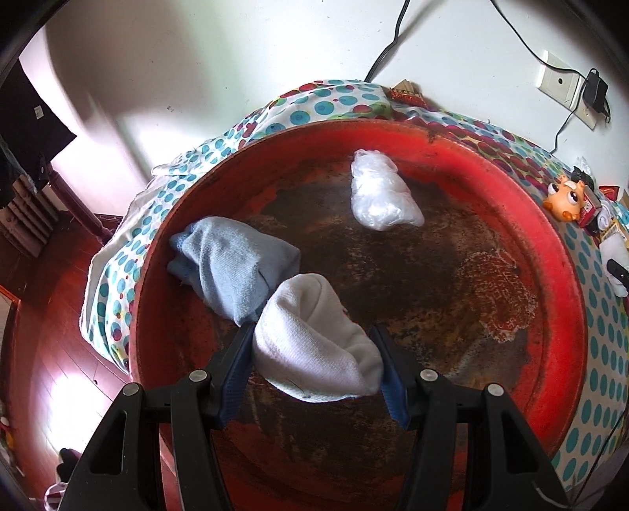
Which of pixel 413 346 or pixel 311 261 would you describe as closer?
pixel 413 346

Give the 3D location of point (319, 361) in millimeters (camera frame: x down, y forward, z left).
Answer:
(34, 82, -2)

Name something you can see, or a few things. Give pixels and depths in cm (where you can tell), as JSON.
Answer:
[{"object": "crumpled clear plastic bag", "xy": [379, 191]}, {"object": "round red tray", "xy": [562, 315]}, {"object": "rolled white sock", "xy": [315, 338], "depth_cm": 8.4}]

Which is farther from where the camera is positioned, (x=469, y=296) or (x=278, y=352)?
(x=469, y=296)

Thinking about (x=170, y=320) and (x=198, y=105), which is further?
(x=198, y=105)

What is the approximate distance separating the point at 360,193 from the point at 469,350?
130 millimetres

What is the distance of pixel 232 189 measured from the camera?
0.615ft

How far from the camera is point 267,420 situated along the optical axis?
0.117 m

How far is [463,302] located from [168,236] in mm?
210

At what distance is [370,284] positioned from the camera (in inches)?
6.18

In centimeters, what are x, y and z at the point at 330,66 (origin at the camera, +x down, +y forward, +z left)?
(-33.1, 29.7, -2.9)

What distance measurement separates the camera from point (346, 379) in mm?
80

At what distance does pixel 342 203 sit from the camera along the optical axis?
0.637 ft

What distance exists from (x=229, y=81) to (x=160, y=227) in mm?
392

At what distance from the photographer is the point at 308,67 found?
1.007ft

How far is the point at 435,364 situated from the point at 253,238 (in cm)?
13.2

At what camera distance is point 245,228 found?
0.453 ft

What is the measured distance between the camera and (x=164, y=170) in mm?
477
